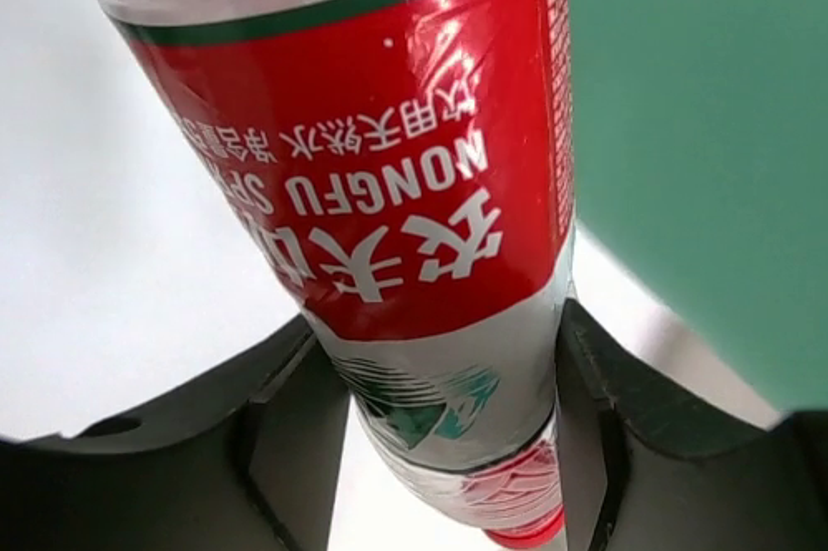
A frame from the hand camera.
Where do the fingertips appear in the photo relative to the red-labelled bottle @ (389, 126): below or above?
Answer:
Below
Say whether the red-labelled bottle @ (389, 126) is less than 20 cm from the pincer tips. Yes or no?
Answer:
Yes
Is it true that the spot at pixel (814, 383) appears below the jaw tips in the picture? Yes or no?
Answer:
Yes
